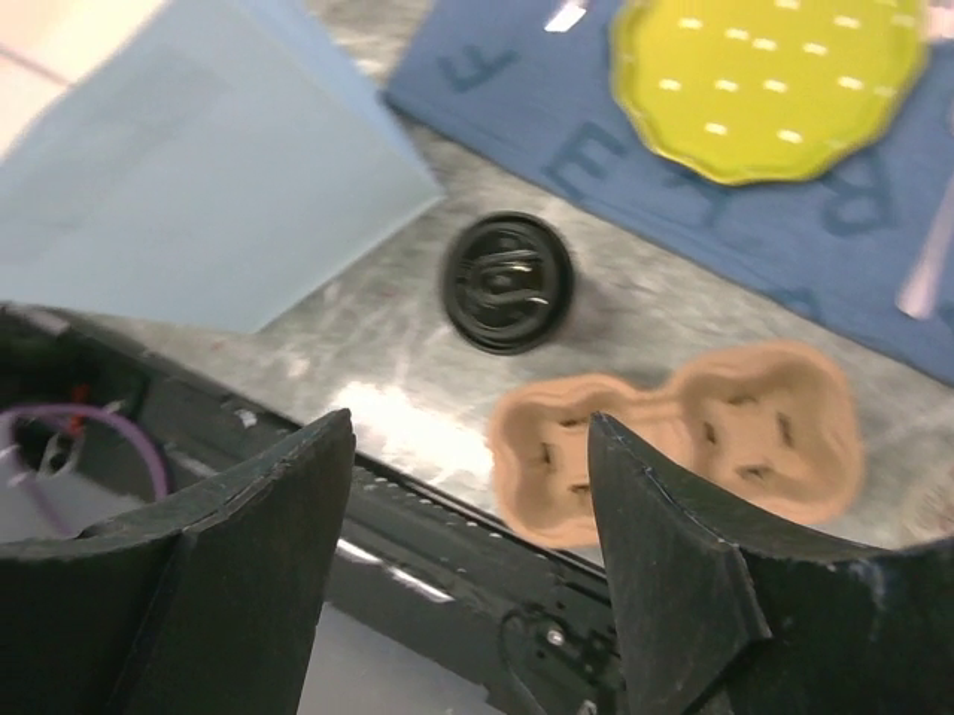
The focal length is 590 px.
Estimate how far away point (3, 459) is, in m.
0.579
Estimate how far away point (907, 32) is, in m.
0.378
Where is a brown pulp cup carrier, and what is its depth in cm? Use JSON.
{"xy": [756, 417], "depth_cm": 37.6}
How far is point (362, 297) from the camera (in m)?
0.491
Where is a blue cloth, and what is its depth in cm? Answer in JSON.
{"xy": [515, 90], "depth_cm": 45.7}
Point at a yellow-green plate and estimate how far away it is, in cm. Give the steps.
Pixel: (743, 90)
Endpoints: (613, 92), (905, 92)
Apparent size = 905 − 613 = 292 px
Actual size ≈ 18.8 cm
Depth = focal length × actual size / apparent size = 590 × 18.8 / 292 = 38.0 cm
